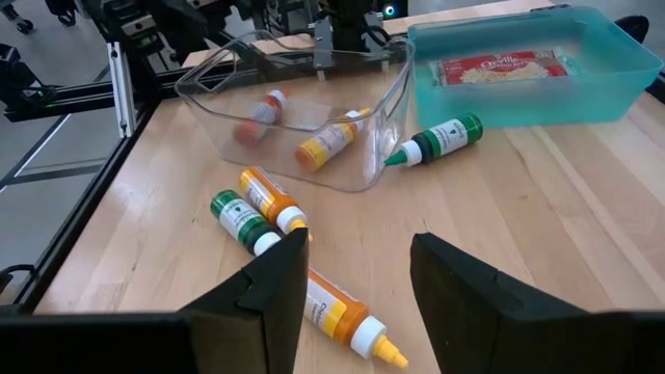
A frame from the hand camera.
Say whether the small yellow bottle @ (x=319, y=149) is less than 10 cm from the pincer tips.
no
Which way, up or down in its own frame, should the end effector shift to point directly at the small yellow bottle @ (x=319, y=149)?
down
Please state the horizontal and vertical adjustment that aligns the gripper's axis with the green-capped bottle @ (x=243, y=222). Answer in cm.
9.7 to the left, 9.5 down
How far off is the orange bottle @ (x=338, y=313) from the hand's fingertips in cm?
16.2
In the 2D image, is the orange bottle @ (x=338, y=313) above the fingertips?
no
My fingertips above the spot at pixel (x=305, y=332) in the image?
yes
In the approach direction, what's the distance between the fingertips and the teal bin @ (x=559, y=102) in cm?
29.7
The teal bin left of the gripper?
no
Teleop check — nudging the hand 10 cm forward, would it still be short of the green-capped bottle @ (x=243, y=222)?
yes
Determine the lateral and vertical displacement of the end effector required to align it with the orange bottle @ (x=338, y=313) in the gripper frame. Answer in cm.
0.6 to the left, 12.2 down
